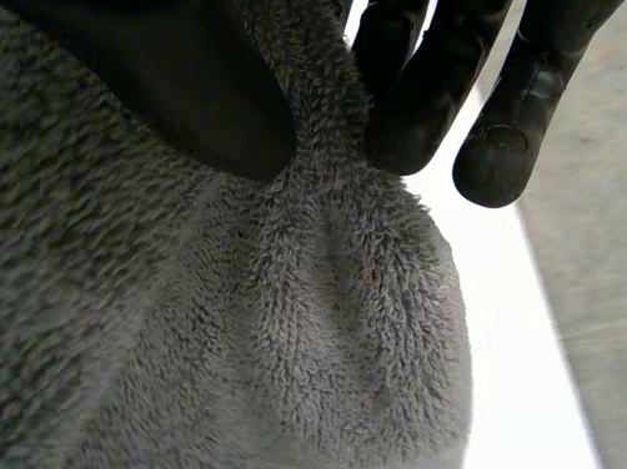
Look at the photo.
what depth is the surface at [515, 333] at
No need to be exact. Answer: Somewhere near 0.44 m.
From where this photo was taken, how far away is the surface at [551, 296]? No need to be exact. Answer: 0.55 m or so.
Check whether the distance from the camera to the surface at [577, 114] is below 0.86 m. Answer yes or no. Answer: yes
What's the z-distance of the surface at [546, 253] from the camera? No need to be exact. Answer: I'd estimate 0.56 m.
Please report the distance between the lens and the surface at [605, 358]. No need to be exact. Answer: Maybe 0.50 m.
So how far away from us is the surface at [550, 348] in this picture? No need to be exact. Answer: It's roughly 0.50 m from the lens.
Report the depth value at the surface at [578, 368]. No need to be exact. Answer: 0.51 m from the camera.
